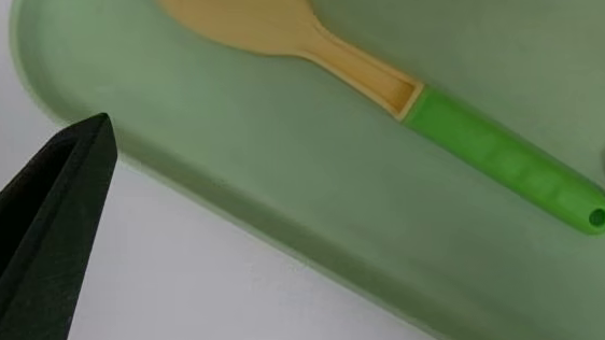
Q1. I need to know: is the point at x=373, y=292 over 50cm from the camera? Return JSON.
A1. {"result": false}

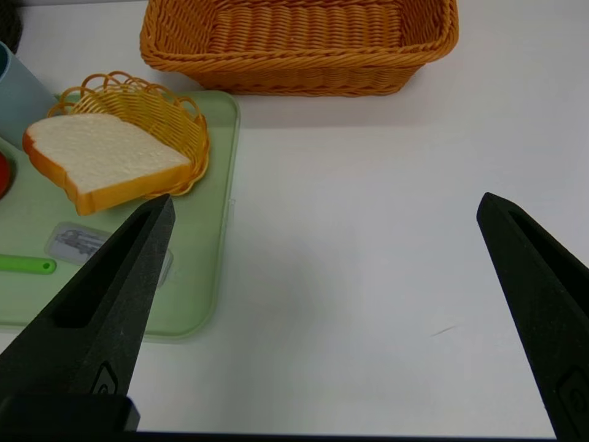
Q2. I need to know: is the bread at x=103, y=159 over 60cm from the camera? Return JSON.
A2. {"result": false}

